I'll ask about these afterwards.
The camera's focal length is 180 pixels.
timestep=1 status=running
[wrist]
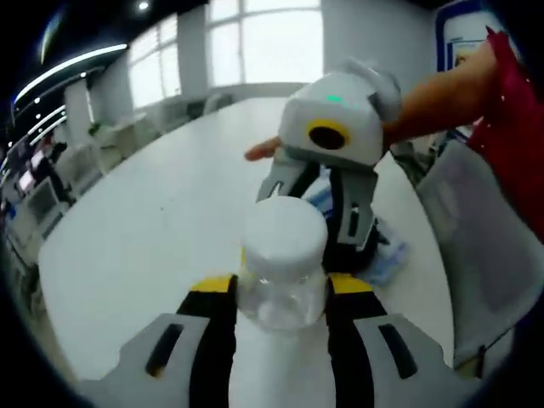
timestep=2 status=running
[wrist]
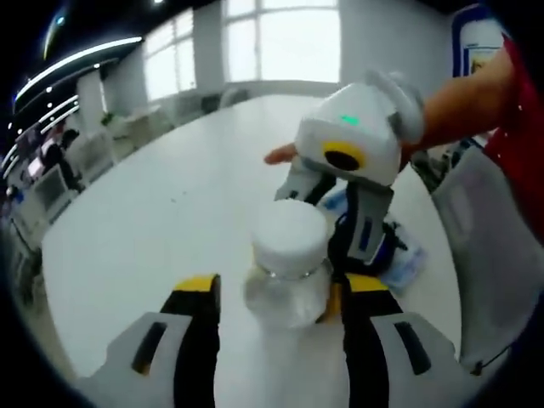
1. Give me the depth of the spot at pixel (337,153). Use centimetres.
Approx. 9.4cm.
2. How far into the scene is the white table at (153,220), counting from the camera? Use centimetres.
Approx. 31.1cm.
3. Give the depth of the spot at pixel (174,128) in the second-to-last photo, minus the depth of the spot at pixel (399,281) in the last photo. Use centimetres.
176.5cm.
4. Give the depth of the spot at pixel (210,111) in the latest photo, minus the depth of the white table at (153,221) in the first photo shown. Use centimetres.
186.2cm.
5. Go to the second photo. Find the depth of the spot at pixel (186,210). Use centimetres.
Approx. 33.5cm.
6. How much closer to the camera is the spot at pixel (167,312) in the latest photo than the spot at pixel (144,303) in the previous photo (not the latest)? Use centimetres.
12.0cm.
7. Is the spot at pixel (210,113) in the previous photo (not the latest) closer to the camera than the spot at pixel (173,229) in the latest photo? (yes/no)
No.
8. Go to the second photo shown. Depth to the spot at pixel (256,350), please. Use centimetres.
Approx. 15.0cm.
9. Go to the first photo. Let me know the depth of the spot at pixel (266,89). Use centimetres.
Approx. 219.3cm.
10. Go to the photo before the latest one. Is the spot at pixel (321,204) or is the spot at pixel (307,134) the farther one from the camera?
The spot at pixel (321,204).
